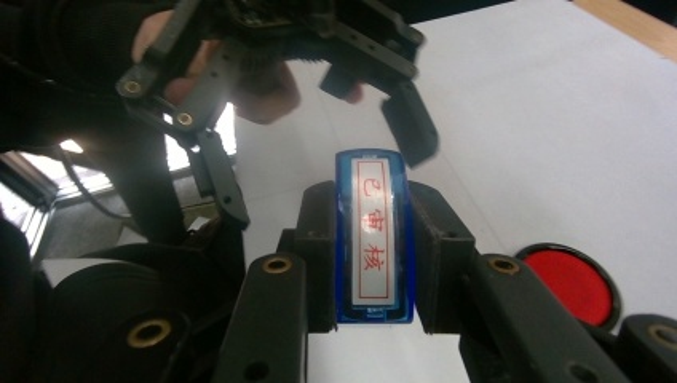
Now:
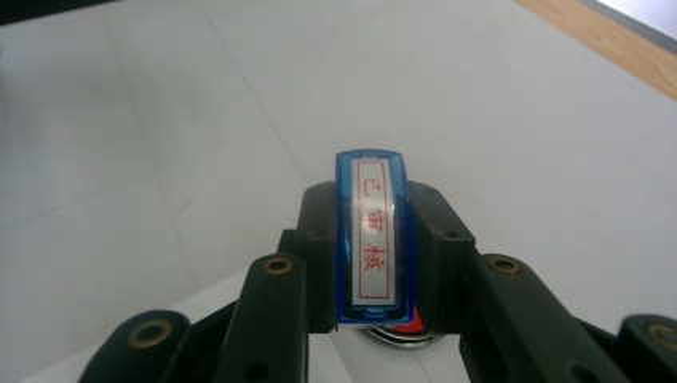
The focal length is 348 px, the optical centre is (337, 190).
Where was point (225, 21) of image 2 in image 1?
hidden
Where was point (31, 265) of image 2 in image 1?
[267, 227]
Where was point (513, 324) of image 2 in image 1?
on the gripper
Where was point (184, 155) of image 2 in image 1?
hidden
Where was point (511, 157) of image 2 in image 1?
[666, 203]
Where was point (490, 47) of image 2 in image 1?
[645, 103]
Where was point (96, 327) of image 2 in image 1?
hidden
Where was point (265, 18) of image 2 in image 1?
[430, 65]
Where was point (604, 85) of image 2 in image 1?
out of view
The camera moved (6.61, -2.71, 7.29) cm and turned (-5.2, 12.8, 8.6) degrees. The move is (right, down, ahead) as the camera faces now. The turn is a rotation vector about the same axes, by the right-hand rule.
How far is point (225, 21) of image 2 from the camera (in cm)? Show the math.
Same point in image 1: hidden, so can't triangulate
Depth by eye ≈ 35.3 cm
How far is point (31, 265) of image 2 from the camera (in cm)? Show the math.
Same point in image 1: (267, 227)
Lens distortion: small
Without the rotation = (267, 227) rotated by (5.2, -12.8, -8.6) degrees = (186, 214)
Disparity in x = 186 - 31 = 155 px
Pixels from centre = 186 - 337 = -151 px
Depth = (focal length * move right - pixels from centre * move ahead) / disparity = (348 * 6.61 - (-151) * 7.29) / 155 = (2300.28 - (-1100.79)) / 155 = 3401.07 / 155 = 21.9 cm
